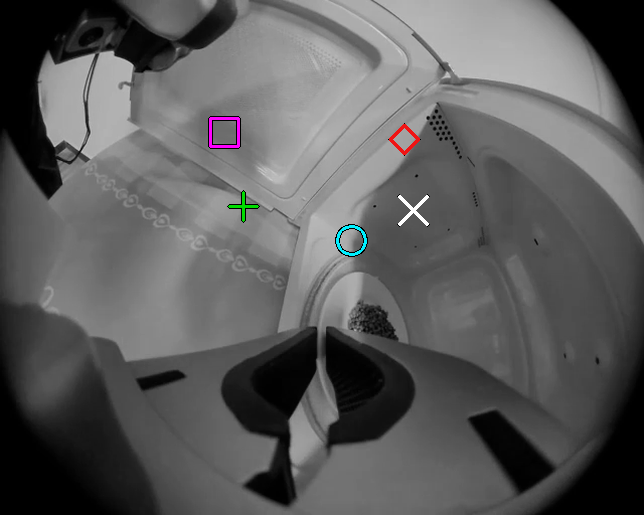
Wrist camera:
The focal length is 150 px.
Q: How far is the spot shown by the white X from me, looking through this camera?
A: 19 cm
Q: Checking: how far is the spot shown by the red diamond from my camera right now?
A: 11 cm
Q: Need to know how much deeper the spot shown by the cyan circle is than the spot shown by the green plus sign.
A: 4 cm
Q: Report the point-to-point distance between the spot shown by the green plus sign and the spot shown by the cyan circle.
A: 16 cm
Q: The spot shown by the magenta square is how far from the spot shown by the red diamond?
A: 19 cm
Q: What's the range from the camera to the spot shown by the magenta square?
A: 13 cm
